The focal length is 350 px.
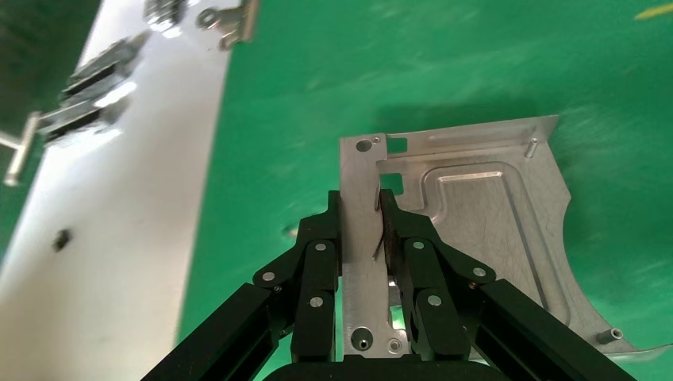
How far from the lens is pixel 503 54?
233 mm

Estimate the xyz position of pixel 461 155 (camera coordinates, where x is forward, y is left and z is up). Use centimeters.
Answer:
(20.1, -7.2, 2.3)

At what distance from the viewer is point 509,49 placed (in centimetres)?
23.3

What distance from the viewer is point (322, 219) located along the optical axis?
0.458 feet

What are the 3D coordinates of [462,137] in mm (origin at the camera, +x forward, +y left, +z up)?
(196, -71, 32)

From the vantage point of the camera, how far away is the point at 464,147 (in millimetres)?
200

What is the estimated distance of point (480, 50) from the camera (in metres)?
0.239

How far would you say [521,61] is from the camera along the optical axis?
0.228m

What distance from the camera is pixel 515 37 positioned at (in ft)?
0.769

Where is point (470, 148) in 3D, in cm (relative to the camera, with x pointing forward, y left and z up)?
(20.0, -7.7, 2.7)

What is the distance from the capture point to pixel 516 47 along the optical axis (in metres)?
0.232

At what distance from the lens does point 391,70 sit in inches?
10.12
